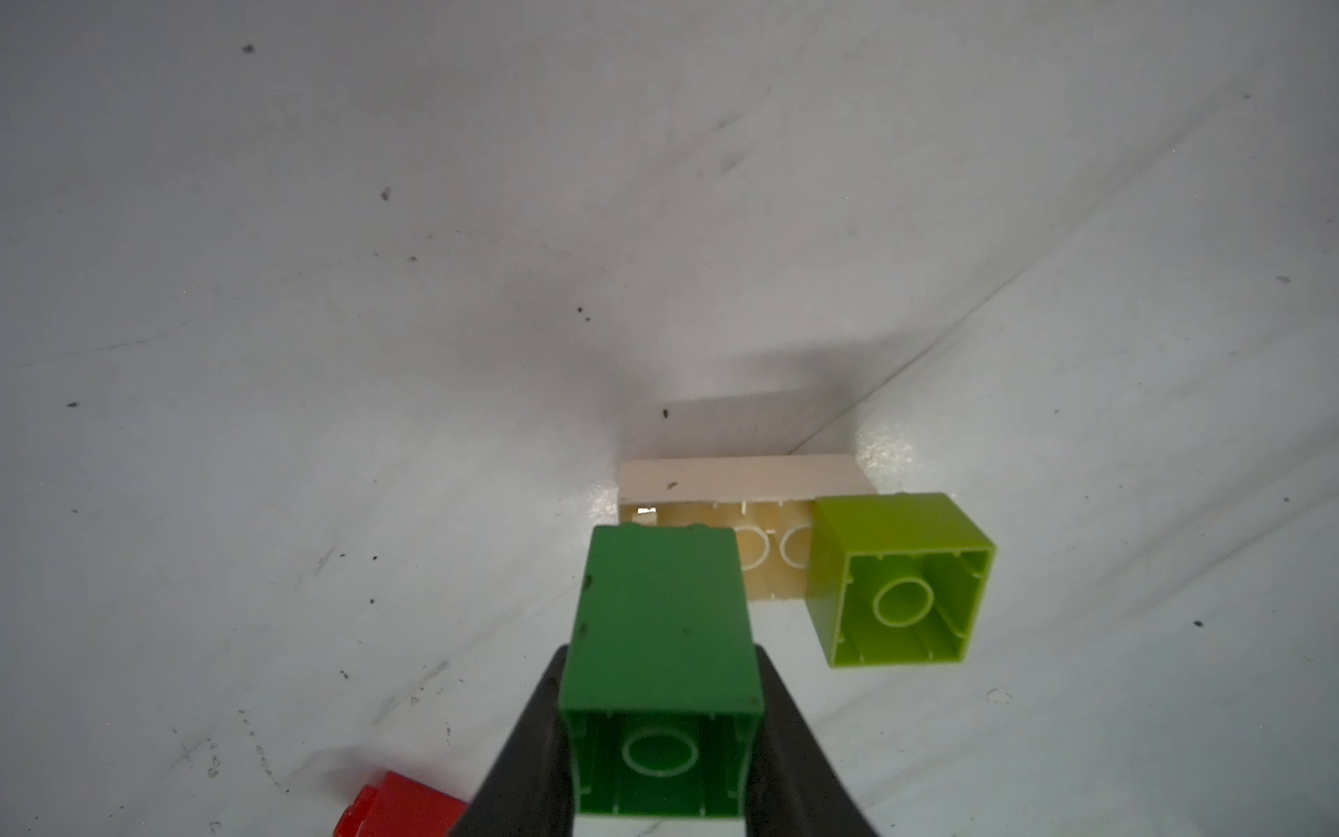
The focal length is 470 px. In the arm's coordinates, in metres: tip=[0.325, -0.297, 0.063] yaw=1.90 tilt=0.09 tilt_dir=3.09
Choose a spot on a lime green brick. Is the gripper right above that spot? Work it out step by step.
Lime green brick: pixel (899, 579)
Where the gripper would land: (664, 674)
Error right in the picture ~ 0.050 m
Error up in the picture ~ 0.013 m
Picture right, in the arm's axes = (cos(yaw), sin(yaw)) = (cos(1.90), sin(1.90)) = (-0.323, 0.946)
Picture up, in the arm's axes = (-sin(yaw), cos(yaw)) = (-0.946, -0.323)
Move = error right * picture right + error up * picture up = 0.050 * (-0.323, 0.946) + 0.013 * (-0.946, -0.323) = (-0.028, 0.043) m
Goal = tip + move = (0.325, -0.297) + (-0.028, 0.043) = (0.297, -0.254) m
Length of the move = sqrt((-0.028)**2 + 0.043**2) = 0.051 m
Lined up (within 0.02 m)? 0.051 >= 0.02, so no
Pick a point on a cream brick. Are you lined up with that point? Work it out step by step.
Cream brick: pixel (723, 483)
Where the gripper would land: (664, 674)
Error right in the picture ~ 0.016 m
Error up in the picture ~ 0.021 m
Picture right, in the arm's axes = (cos(yaw), sin(yaw)) = (cos(1.90), sin(1.90)) = (-0.323, 0.946)
Picture up, in the arm's axes = (-sin(yaw), cos(yaw)) = (-0.946, -0.323)
Move = error right * picture right + error up * picture up = 0.016 * (-0.323, 0.946) + 0.021 * (-0.946, -0.323) = (-0.025, 0.008) m
Goal = tip + move = (0.325, -0.297) + (-0.025, 0.008) = (0.300, -0.289) m
Length of the move = sqrt((-0.025)**2 + 0.008**2) = 0.026 m
Lined up (within 0.02 m)? 0.026 >= 0.02, so no
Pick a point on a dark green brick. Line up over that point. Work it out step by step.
Dark green brick: pixel (662, 623)
Where the gripper would land: (664, 674)
Error right in the picture ~ -0.001 m
Error up in the picture ~ 0.015 m
Picture right, in the arm's axes = (cos(yaw), sin(yaw)) = (cos(1.90), sin(1.90)) = (-0.323, 0.946)
Picture up, in the arm's axes = (-sin(yaw), cos(yaw)) = (-0.946, -0.323)
Move = error right * picture right + error up * picture up = -0.001 * (-0.323, 0.946) + 0.015 * (-0.946, -0.323) = (-0.014, -0.006) m
Goal = tip + move = (0.325, -0.297) + (-0.014, -0.006) = (0.311, -0.303) m
Length of the move = sqrt((-0.014)**2 + (-0.006)**2) = 0.015 m
Lined up already (within 0.02 m)? 0.015 < 0.02, so yes
